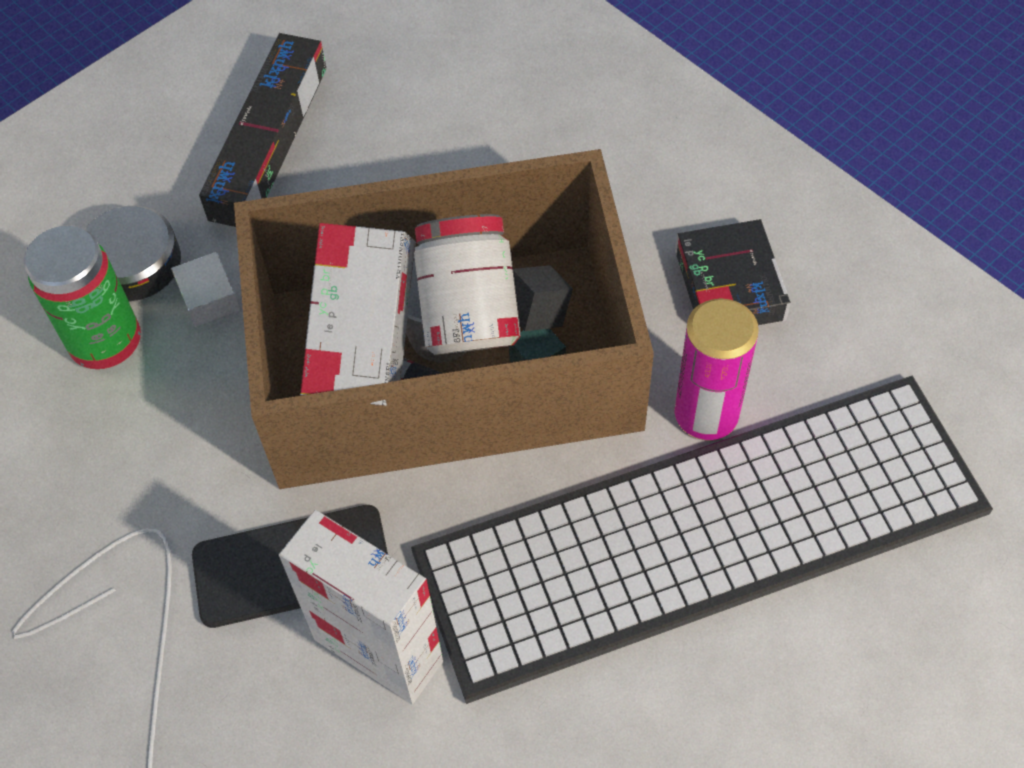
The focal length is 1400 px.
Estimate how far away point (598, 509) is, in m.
1.091
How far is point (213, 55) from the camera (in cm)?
137.2
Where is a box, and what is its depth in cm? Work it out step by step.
Location: (264, 127)
Edge pixels: (237, 117), (291, 144)
Size in the image = √((291 - 237)² + (144 - 117)²) = 60 px
Actual size ≈ 5.5 cm
Depth = focal length · actual size / size in the image = 1400 · 5.5 / 60 = 128.3 cm
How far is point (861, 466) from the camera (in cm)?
110.4
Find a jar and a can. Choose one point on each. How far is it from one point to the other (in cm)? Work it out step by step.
Jar: pixel (82, 296), depth ≈ 109.7 cm
Can: pixel (138, 248), depth ≈ 121.0 cm
Gap in the image plane ≈ 5.0 cm
Depth gap = 121.0 - 109.7 = 11.3 cm
Distance = √(gap in the image plane² + depth gap²) = √(5.0² + 11.3²) = 12.4 cm
